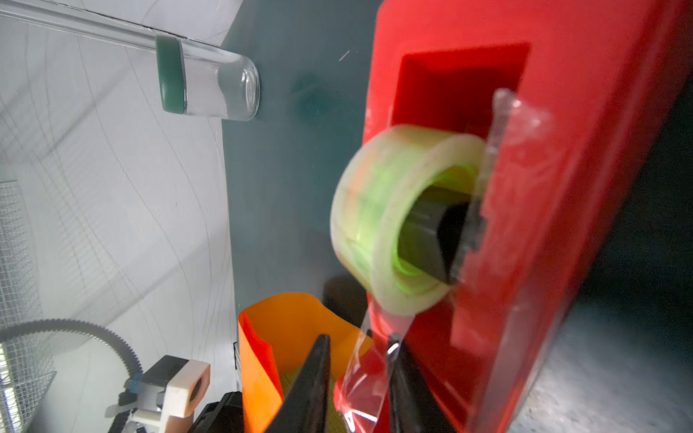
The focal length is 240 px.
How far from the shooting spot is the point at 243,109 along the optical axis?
1.161ft

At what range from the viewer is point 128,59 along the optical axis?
0.510 meters

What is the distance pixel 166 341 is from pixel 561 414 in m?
0.785

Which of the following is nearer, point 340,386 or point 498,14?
point 498,14

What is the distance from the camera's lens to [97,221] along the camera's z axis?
509 millimetres

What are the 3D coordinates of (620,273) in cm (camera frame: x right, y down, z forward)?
(9.0, 2.1, 8.2)

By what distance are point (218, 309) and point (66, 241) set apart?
33.4cm

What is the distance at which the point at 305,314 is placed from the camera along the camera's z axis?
219mm

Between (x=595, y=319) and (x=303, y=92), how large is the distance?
0.263 metres

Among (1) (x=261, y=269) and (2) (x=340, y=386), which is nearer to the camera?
(2) (x=340, y=386)

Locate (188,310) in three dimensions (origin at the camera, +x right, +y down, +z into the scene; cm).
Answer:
(-42.8, 24.5, 62.1)

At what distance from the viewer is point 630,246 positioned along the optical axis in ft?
0.262

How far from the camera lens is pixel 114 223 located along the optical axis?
0.524 m

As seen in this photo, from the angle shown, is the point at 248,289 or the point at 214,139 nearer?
the point at 248,289

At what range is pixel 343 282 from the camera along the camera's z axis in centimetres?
21.8

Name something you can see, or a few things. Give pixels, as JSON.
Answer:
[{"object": "gift box", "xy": [287, 379]}]

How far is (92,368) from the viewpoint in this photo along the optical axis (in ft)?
1.694

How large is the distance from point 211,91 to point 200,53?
0.136ft
